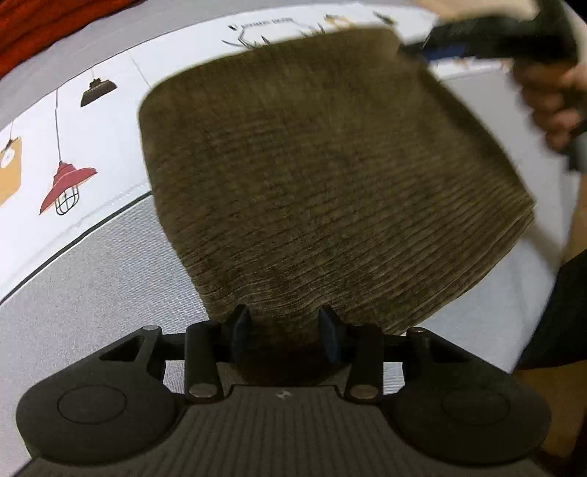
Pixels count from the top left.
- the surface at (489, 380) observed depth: 5 centimetres
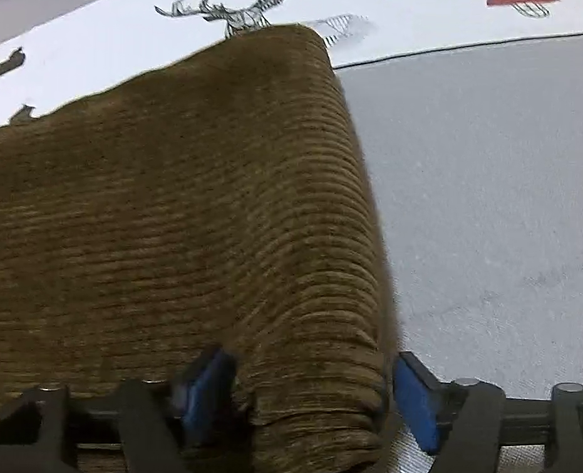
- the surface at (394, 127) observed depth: 27 centimetres
